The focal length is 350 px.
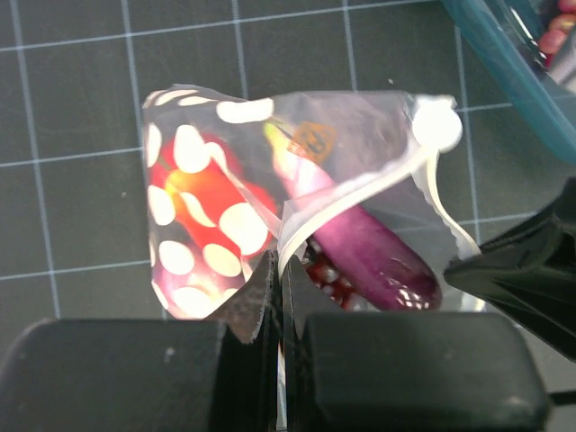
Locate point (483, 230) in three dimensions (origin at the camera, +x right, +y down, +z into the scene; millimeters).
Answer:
(189, 12, 341)

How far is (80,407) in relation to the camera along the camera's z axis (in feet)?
0.096

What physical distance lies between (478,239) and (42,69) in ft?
1.474

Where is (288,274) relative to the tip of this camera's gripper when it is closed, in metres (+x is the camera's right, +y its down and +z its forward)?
(0.003, 0.000, -0.032)

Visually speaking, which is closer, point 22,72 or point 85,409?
point 85,409

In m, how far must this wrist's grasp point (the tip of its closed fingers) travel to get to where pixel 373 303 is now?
0.114

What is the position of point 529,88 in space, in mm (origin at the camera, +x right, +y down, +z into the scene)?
(181, -97, 262)

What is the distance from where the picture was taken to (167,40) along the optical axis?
0.332 meters

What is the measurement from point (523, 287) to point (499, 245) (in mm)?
22

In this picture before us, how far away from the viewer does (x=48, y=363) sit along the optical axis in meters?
0.031

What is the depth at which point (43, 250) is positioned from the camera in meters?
0.339

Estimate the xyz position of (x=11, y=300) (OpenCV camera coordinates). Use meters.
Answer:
(-0.271, 0.080, 0.341)

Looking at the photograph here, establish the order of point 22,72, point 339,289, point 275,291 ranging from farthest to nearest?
point 22,72
point 339,289
point 275,291

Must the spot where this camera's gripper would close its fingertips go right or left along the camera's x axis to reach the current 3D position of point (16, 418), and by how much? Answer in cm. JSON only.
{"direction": "left", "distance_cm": 1.9}

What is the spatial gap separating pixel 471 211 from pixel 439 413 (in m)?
0.353

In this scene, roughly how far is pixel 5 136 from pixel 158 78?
15.7 cm

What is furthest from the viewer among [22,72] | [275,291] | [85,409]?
[22,72]

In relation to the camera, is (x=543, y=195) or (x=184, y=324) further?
(x=543, y=195)

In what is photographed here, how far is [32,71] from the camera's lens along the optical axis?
1.092 ft

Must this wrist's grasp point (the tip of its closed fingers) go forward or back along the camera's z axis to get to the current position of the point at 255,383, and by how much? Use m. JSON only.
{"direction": "back", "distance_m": 0.094}

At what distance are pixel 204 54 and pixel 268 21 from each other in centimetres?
6.8

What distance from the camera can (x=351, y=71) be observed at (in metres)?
0.335

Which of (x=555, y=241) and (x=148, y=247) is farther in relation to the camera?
(x=148, y=247)

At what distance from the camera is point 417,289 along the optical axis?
227 mm

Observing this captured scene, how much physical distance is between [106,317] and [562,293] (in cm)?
35.9

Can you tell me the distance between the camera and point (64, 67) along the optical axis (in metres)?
0.333

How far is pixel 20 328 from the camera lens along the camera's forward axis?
1.123 feet
